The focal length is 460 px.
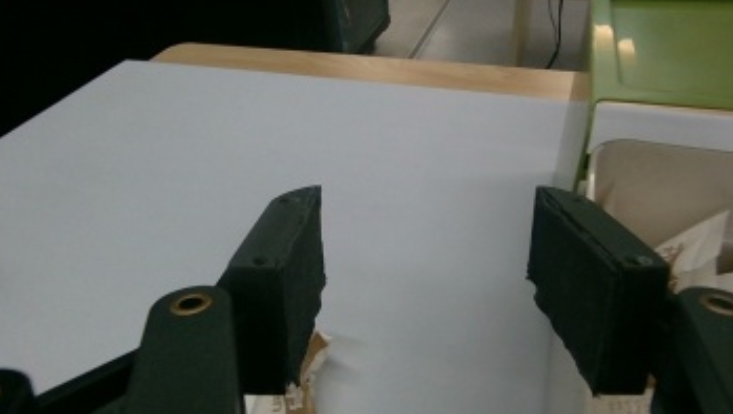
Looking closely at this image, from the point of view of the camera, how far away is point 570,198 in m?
0.092

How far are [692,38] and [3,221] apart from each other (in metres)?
0.478

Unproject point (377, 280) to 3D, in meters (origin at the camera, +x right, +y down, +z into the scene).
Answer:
(0.007, 0.045, 0.282)

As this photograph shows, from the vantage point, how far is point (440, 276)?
0.278m

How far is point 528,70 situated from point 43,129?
1.664 ft

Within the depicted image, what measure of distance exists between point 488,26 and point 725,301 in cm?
226.7

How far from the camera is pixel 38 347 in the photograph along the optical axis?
0.280m

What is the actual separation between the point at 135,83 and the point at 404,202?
382mm

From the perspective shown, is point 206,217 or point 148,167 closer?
point 206,217

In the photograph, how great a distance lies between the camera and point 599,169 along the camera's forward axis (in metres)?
0.169

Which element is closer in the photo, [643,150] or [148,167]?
[643,150]

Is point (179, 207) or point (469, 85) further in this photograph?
point (469, 85)

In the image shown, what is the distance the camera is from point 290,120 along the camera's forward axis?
42.9 centimetres

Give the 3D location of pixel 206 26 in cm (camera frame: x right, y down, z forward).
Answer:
(-49.6, -56.4, 142.7)

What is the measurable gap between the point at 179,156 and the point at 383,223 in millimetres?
207

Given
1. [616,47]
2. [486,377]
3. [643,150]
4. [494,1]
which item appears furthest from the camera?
[494,1]

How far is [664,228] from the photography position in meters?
0.179

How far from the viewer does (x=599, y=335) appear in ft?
0.238

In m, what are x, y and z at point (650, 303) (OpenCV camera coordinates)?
(0.044, 0.015, 0.069)

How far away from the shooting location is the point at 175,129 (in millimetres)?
445

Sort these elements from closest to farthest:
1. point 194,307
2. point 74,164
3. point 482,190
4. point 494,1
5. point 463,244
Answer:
point 194,307 → point 463,244 → point 482,190 → point 74,164 → point 494,1

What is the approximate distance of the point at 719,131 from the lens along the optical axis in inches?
12.44

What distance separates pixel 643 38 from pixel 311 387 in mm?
229
